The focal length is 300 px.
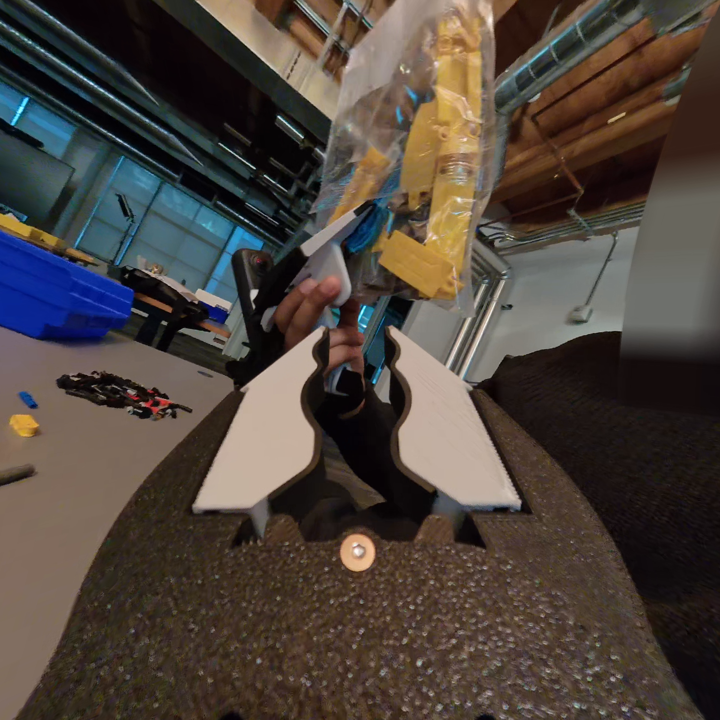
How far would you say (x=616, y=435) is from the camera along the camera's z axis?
0.23m

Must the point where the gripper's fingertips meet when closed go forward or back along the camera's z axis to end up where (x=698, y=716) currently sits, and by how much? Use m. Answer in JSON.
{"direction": "back", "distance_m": 0.114}

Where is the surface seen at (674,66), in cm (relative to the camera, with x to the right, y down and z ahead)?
(197.3, -184.3, 189.5)

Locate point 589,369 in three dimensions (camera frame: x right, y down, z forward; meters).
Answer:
(0.218, 0.009, 0.287)

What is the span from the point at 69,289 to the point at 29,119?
7641 millimetres

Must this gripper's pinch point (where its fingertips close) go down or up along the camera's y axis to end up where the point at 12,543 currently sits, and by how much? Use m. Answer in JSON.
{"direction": "down", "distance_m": 0.099}

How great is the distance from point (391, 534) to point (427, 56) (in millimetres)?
344

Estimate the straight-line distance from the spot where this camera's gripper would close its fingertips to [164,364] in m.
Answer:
0.58

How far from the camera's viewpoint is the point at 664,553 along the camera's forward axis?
0.18 metres

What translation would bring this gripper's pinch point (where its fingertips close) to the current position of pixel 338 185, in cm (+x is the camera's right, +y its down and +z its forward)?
(-1.8, -13.1, 9.9)

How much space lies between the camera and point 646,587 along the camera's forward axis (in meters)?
0.18

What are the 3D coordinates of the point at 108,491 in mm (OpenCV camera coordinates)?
(-166, 87, 199)

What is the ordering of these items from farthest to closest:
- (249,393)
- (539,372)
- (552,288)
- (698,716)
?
1. (552,288)
2. (539,372)
3. (249,393)
4. (698,716)

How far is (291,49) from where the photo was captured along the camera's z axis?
88.41 inches

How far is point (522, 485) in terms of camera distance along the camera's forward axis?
2.65 inches

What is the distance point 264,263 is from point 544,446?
327 millimetres

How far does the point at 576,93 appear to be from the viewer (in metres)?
2.23

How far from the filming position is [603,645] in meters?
0.04

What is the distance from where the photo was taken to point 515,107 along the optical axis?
180.7cm

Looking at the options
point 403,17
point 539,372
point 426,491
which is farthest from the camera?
point 539,372

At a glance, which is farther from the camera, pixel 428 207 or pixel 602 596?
pixel 428 207

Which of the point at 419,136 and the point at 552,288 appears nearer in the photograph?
the point at 419,136

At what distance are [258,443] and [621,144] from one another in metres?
3.04

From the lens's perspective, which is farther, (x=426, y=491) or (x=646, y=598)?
(x=646, y=598)

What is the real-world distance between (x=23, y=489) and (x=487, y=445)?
0.806 ft

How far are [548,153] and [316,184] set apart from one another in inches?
105.45

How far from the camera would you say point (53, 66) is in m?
3.76
